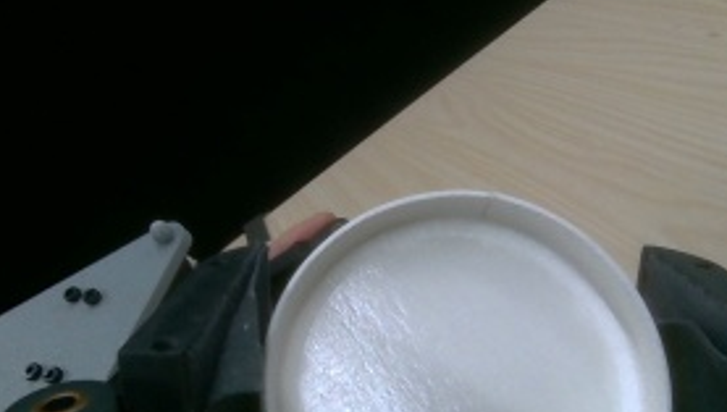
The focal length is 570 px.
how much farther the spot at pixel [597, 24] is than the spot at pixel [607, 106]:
8 centimetres
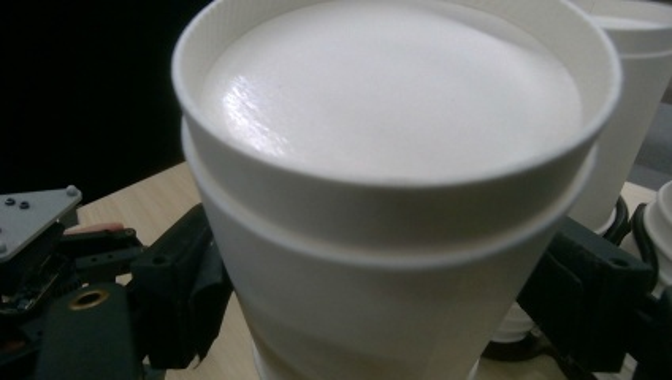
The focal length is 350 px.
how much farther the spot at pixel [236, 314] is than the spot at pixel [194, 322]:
25 centimetres
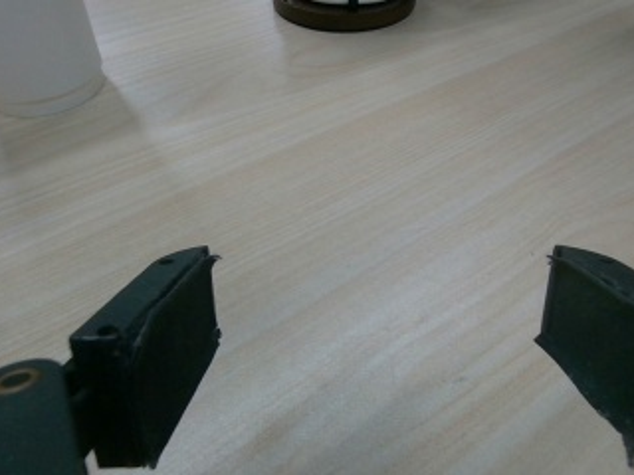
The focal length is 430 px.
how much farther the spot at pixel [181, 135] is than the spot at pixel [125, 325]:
14 centimetres
